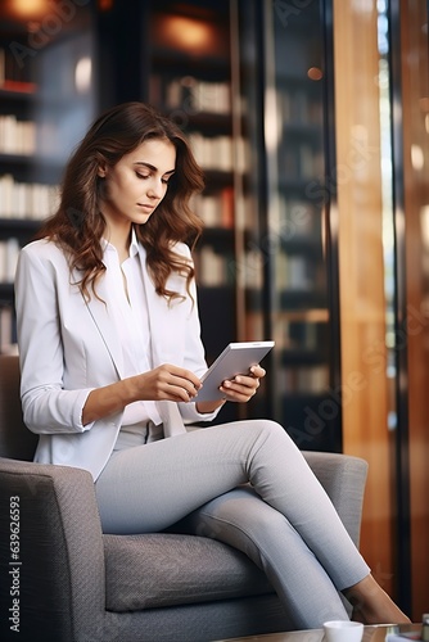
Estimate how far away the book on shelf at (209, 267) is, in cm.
478.1
